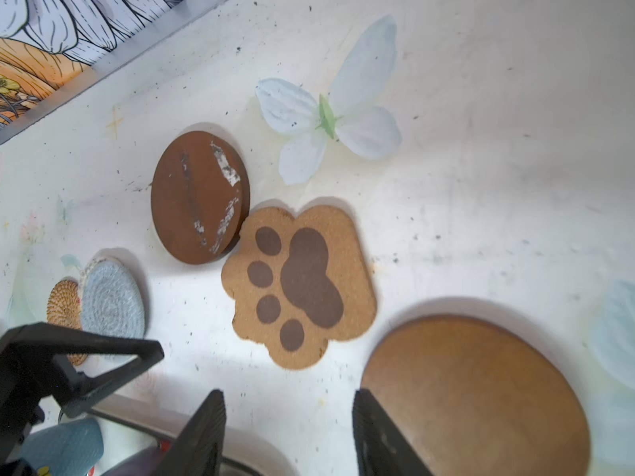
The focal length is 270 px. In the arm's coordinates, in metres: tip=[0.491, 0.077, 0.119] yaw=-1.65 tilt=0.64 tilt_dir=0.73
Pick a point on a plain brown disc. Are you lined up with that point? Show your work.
Plain brown disc: pixel (472, 392)
Spot straight below the gripper: (354, 325)
Gap right in the image ≈ 0.067 m
Gap up in the image ≈ -0.025 m
Image right, in the arm's axes = (cos(yaw), sin(yaw)) = (cos(-1.65), sin(-1.65)) = (-0.079, -0.997)
Image up, in the arm's axes = (-sin(yaw), cos(yaw)) = (0.997, -0.079)
Move = gap right × image right + gap up × image up = 0.067 × (-0.079, -0.997) + (-0.025) × (0.997, -0.079) = (-0.030, -0.065) m
Goal = tip + move = (0.491, 0.077) + (-0.030, -0.065) = (0.461, 0.012) m
Distance to move = √((-0.030)² + (-0.065)²) = 0.072 m
Lined up (within 0.02 m)? 0.072 ≥ 0.02, so no
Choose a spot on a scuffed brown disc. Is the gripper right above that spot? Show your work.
Scuffed brown disc: pixel (199, 197)
Spot straight below the gripper: (354, 325)
Gap right in the image ≈ -0.135 m
Gap up in the image ≈ 0.090 m
Image right, in the arm's axes = (cos(yaw), sin(yaw)) = (cos(-1.65), sin(-1.65)) = (-0.079, -0.997)
Image up, in the arm's axes = (-sin(yaw), cos(yaw)) = (0.997, -0.079)
Move = gap right × image right + gap up × image up = -0.135 × (-0.079, -0.997) + 0.090 × (0.997, -0.079) = (0.100, 0.127) m
Goal = tip + move = (0.491, 0.077) + (0.100, 0.127) = (0.591, 0.204) m
Distance to move = √(0.100² + 0.127²) = 0.162 m
Lined up (within 0.02 m)? 0.162 ≥ 0.02, so no
